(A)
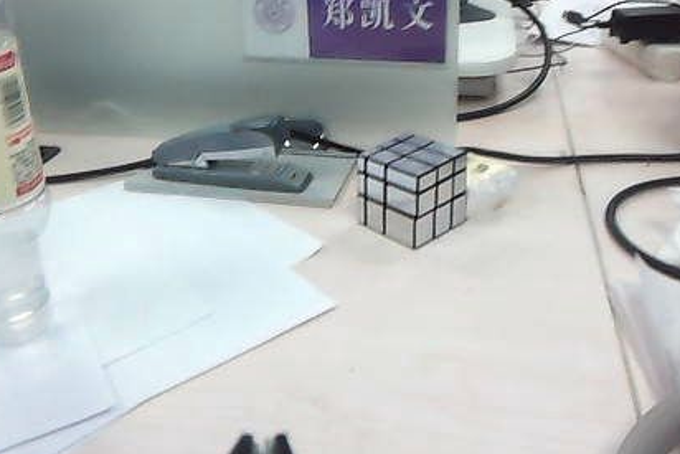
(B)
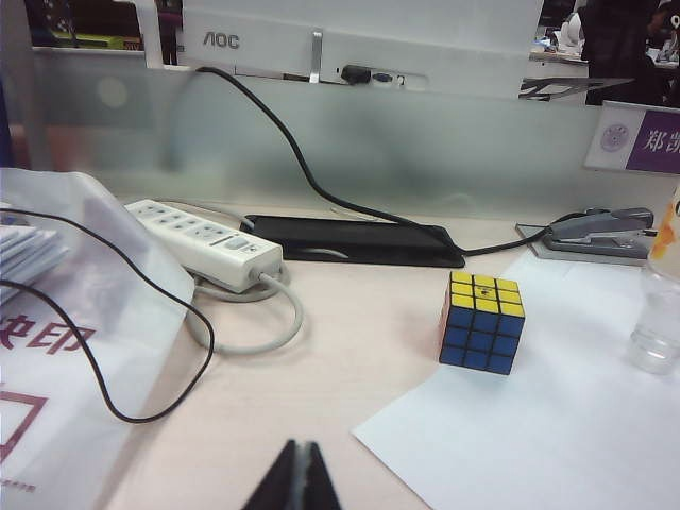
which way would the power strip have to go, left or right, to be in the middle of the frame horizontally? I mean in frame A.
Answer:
Left.
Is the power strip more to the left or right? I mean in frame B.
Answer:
Left.
